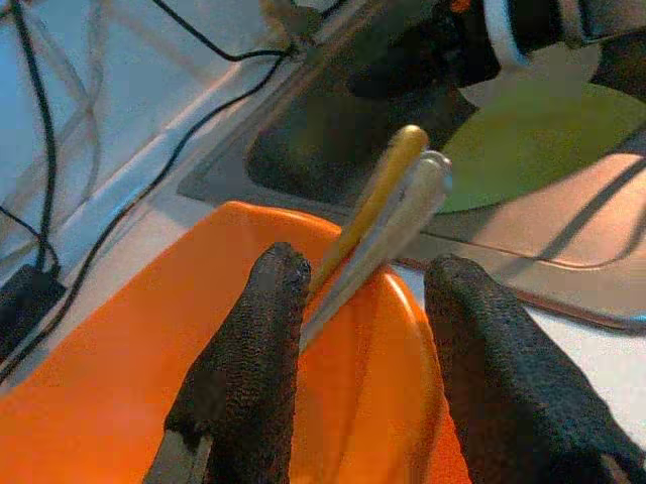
The photo places the gold spoon seen at (389,176) at a depth of 13.4 cm.
From the camera's viewpoint, the closer of the silver utensil seen at (404,207) and pixel (114,305) is the silver utensil seen at (404,207).
Depth comparison of pixel (582,319) and pixel (281,121): the farther is pixel (281,121).
In the comparison between pixel (294,37) and pixel (457,383), the closer to the camera is pixel (457,383).
In camera coordinates, pixel (449,297) has a depth of 8.4 cm.
Seen from the camera, pixel (541,39) lies at a depth of 23.4 cm.
The 3D distance between the gold spoon seen at (389,176) and the silver utensil seen at (404,207) comes to 1.3 cm.
